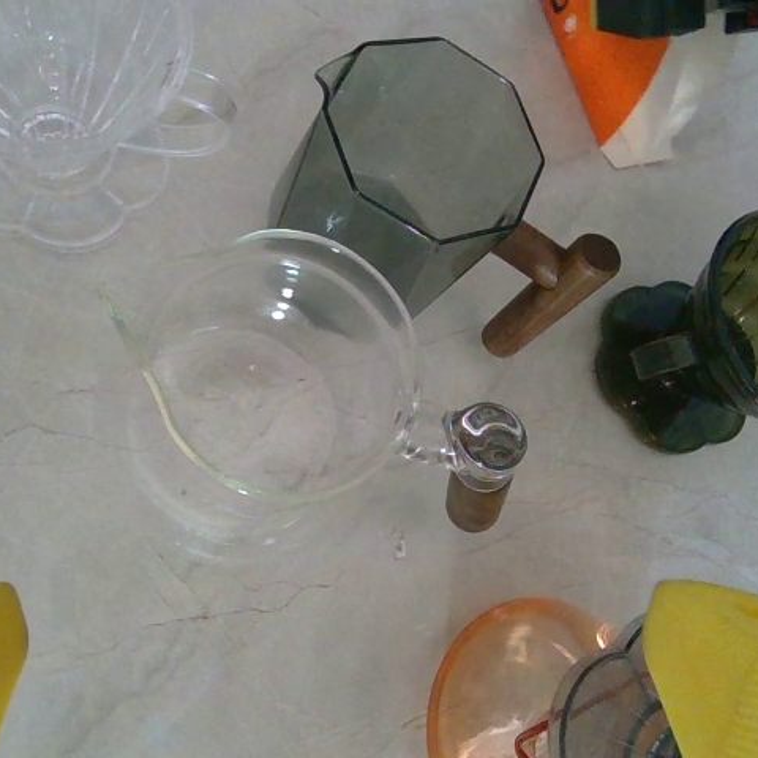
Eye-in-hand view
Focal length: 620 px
If a portrait-mode effect kept the foreground crisp and blurred the background, which of the pouch at <630, 95> or the octagonal pitcher at <417, 158> would end up sharper?
Answer:
the octagonal pitcher
At a constant speed, which of the octagonal pitcher at <417, 158> or the pouch at <630, 95> would the camera reach sooner if heading straight for it?
Answer:
the octagonal pitcher
If you slide a card upward over the picture from the bottom, which of the brown wooden handle at <551, 292> or the octagonal pitcher at <417, 158> disappears sooner?
Answer:
the brown wooden handle
Suppose the gripper grabbed at its current spot and missed the brown wooden handle at <551, 292>; from the camera's view, was the miss to the right or left of the brown wooden handle at <551, 292>?
Answer:
left
If pixel rows were numbered from the bottom of the photo upward, which of the octagonal pitcher at <417, 158> or the brown wooden handle at <551, 292> would sit on a higher-numbered row?
Answer:
the octagonal pitcher
If the camera image is displayed rotated a half-turn, which side, right or left, would the octagonal pitcher at <417, 158> be on relative to the pouch at <630, 95>?
Answer:
right
